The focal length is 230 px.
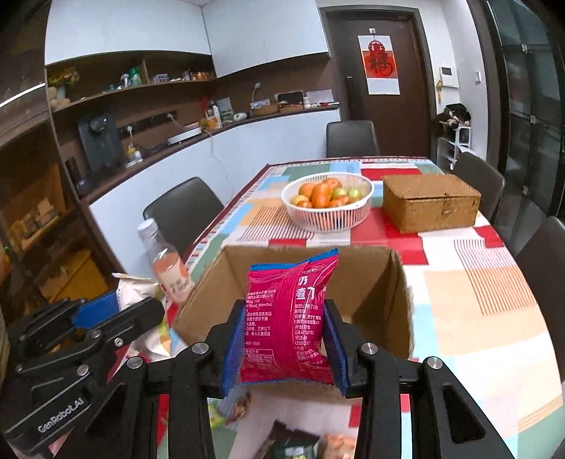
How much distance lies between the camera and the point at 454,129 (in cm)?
140.1

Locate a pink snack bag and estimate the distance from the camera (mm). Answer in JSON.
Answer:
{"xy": [290, 318], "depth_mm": 95}

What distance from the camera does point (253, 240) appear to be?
58.3 cm

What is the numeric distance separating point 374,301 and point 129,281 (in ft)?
0.963

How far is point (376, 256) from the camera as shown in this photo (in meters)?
0.252

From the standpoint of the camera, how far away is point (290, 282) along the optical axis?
0.349ft

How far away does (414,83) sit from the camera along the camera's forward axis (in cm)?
165.6

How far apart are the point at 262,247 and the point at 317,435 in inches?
10.08

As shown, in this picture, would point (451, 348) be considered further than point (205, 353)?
Yes

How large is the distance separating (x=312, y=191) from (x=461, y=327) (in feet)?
1.734

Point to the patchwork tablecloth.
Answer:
(483, 304)

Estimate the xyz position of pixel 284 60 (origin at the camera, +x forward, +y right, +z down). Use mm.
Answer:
(1584, 16, -1476)

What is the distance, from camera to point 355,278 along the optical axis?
0.278 meters

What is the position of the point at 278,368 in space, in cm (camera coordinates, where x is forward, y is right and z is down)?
(9.8, -0.2, 6.9)

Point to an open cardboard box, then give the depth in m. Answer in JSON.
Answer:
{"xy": [373, 285], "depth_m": 0.276}

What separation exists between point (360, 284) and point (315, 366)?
0.694 ft

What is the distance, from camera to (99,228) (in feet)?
2.422

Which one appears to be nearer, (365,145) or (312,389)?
(312,389)

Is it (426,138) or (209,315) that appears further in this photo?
(426,138)

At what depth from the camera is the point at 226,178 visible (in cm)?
171.5
